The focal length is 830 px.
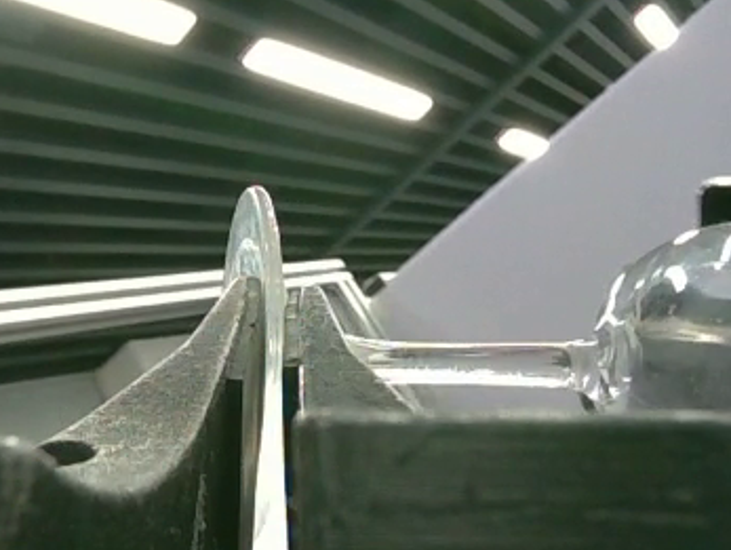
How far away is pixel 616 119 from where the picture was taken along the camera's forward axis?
2.702ft

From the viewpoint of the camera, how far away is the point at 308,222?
12.615 ft

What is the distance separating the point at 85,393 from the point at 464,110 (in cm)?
208.0

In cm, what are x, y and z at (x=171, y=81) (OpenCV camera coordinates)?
(-69.3, -69.2, 288.0)

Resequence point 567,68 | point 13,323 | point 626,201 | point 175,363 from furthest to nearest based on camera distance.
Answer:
point 567,68
point 626,201
point 13,323
point 175,363

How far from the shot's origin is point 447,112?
3.836 meters

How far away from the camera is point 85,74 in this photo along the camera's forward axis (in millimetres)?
2635

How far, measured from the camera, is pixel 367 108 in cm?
351.1

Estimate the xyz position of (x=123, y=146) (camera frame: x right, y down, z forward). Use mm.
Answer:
(-900, -476, 2998)

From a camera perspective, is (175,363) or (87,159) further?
(87,159)

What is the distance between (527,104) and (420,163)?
0.634 metres

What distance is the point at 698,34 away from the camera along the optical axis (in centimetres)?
77.9

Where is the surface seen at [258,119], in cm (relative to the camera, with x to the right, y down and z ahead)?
(-43.0, -62.2, 325.0)

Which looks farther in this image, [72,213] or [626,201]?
[72,213]

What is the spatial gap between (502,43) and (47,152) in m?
2.007

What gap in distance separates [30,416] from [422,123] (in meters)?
2.106

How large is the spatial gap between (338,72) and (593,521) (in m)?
3.316

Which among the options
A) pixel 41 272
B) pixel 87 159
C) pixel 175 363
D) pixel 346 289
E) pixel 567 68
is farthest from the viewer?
pixel 567 68

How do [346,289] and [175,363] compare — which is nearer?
[175,363]

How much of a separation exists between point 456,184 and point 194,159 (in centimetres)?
153.7

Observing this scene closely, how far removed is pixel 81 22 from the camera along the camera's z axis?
256.7 centimetres

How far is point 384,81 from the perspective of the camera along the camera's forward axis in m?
3.416

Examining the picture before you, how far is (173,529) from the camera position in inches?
1.83
